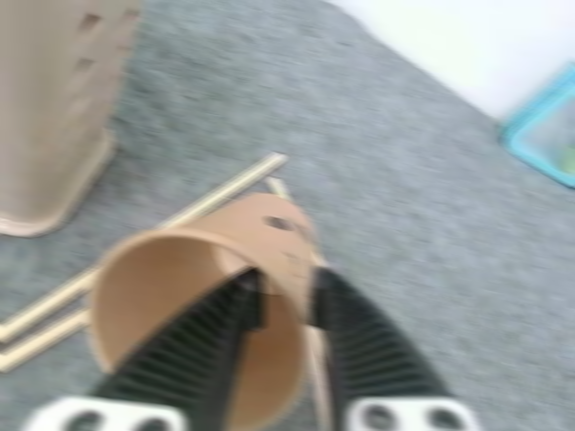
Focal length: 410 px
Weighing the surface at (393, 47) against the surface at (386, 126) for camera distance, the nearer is the surface at (386, 126).
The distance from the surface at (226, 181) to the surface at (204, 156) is 2 centimeters.
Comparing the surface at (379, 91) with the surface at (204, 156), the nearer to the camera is the surface at (204, 156).
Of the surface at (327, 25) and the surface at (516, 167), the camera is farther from the surface at (516, 167).
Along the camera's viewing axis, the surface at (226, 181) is 23 centimeters out.
